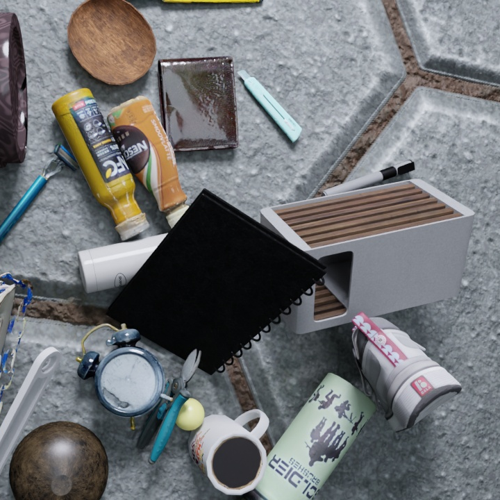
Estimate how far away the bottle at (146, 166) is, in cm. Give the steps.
Opposite edges: (123, 102), (180, 217)
Physical span parallel to the image plane ~ 16.0 cm
Span in pixels = sqrt((180 - 123)**2 + (217 - 102)**2) = 128 px
Focal length ~ 640 px
Depth = focal length * physical span / span in pixels = 640 * 16.0 / 128 = 80.0 cm
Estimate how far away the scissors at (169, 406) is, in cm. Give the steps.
Opposite edges: (201, 355), (150, 455)
Physical span parallel to the image plane ~ 14.0 cm
Span in pixels = sqrt((201 - 150)**2 + (455 - 355)**2) = 112 px
Depth = focal length * physical span / span in pixels = 640 * 14.0 / 112 = 80.0 cm
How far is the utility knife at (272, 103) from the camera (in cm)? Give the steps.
Opposite edges: (240, 70), (298, 138)
Physical span parallel to the image plane ~ 12.0 cm
Span in pixels = sqrt((298 - 240)**2 + (138 - 70)**2) = 89 px
Depth = focal length * physical span / span in pixels = 640 * 12.0 / 89 = 86.3 cm
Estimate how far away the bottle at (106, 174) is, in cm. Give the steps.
Opposite edges: (67, 93), (137, 235)
Physical span parallel to the image plane ~ 19.4 cm
Span in pixels = sqrt((137 - 67)**2 + (235 - 93)**2) = 158 px
Depth = focal length * physical span / span in pixels = 640 * 19.4 / 158 = 78.6 cm
